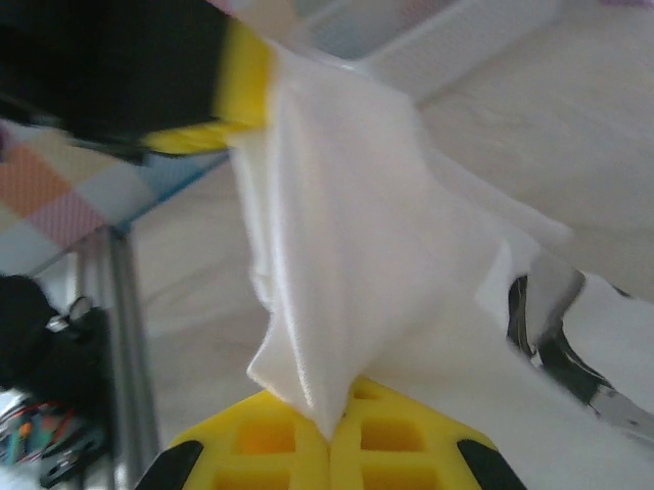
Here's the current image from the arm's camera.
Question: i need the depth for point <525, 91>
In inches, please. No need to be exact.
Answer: 18 inches.

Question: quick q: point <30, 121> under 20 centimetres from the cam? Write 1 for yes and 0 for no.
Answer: 1

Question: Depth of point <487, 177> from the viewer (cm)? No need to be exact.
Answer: 39 centimetres.

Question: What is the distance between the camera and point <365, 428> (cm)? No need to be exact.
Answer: 7 centimetres.

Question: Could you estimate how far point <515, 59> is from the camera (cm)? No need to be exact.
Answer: 51 centimetres.

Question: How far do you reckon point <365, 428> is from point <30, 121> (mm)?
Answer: 143 millimetres.

